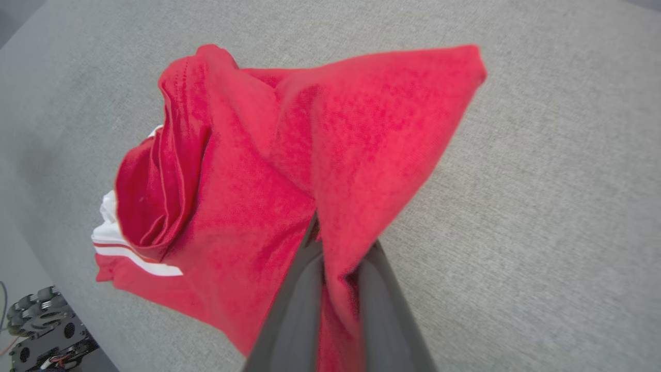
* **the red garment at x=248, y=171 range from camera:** 0.142 m
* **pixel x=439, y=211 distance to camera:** 0.159 m
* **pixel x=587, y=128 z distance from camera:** 0.160 m
